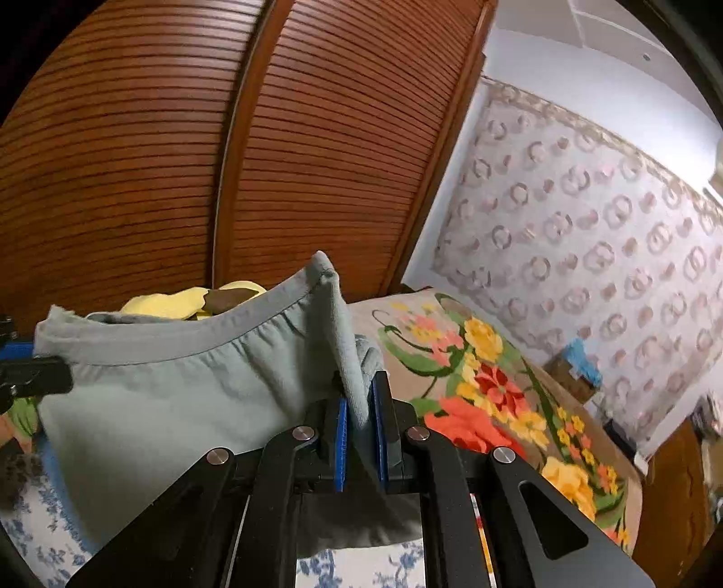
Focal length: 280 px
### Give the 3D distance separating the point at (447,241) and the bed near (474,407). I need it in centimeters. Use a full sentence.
The vector from the point at (447,241) to the bed near (474,407) has a length of 138.3 cm.

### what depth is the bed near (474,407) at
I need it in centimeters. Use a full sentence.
The picture puts the bed near (474,407) at a depth of 66.1 cm.

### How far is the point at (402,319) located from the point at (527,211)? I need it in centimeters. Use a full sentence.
Measured point to point, the point at (402,319) and the point at (527,211) are 118.8 cm apart.

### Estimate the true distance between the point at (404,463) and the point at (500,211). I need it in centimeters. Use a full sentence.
Measured in 3D, the distance from the point at (404,463) to the point at (500,211) is 180.6 cm.

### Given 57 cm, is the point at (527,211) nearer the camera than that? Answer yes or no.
No.

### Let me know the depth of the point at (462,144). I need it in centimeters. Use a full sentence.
Measured from the camera, the point at (462,144) is 158.0 cm away.

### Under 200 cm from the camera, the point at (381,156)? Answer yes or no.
Yes.

